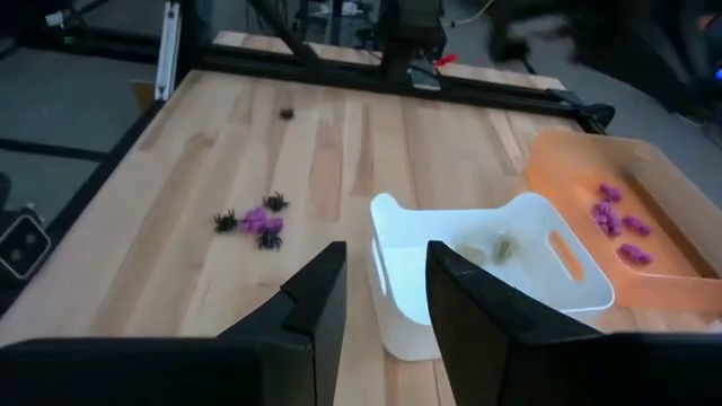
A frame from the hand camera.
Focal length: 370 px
Prompt: Gripper-to-white tray at 410,336 alignment offset, please. (in cm) Positive means right and down.
Response: 2.8, 14.1

Prompt: Depth estimate for the white tray at 410,336, please. (in cm)
Response: 28.1

